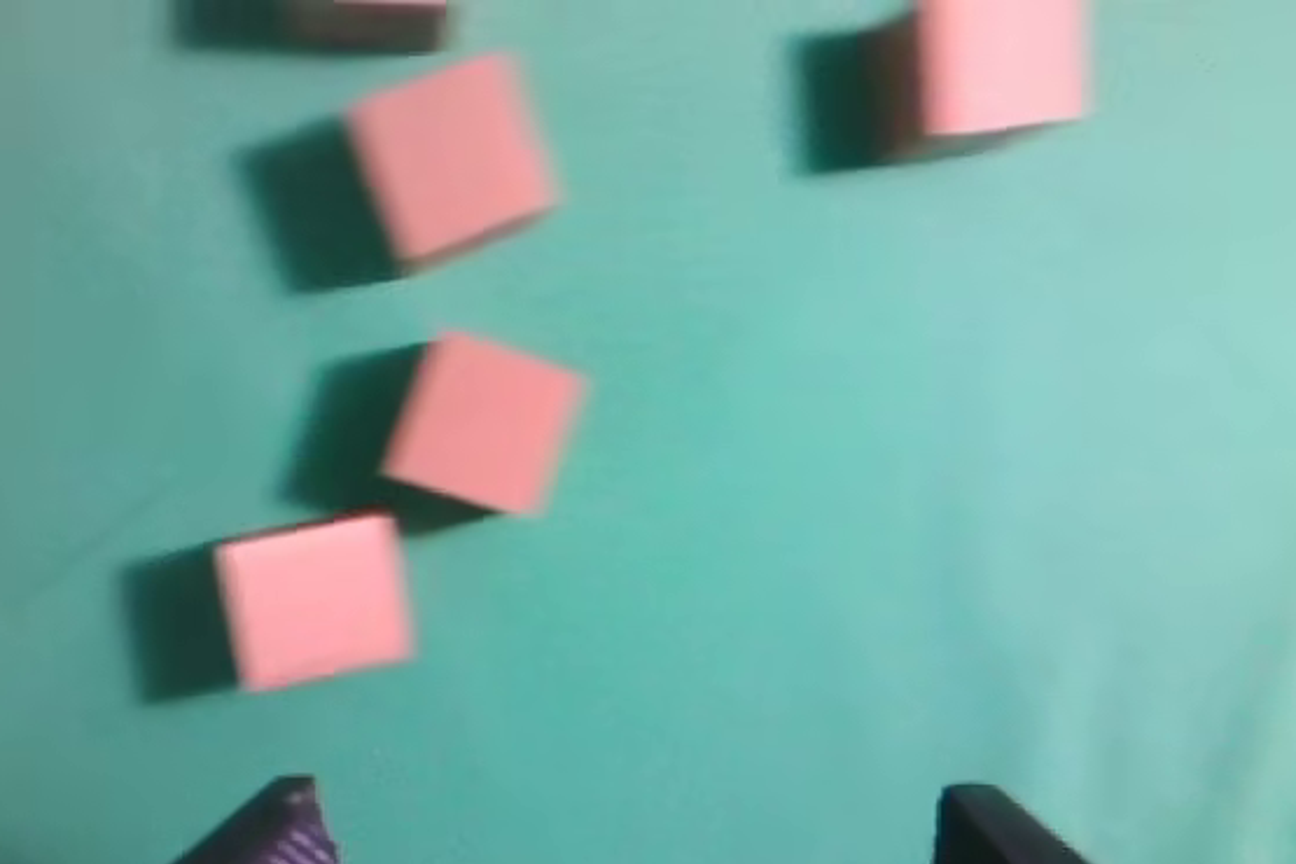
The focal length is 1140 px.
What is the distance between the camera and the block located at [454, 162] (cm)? 22.5 cm
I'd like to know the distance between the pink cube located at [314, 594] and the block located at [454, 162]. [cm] 9.0 cm
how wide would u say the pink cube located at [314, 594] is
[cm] 3.4 cm
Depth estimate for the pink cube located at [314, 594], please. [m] 0.232 m
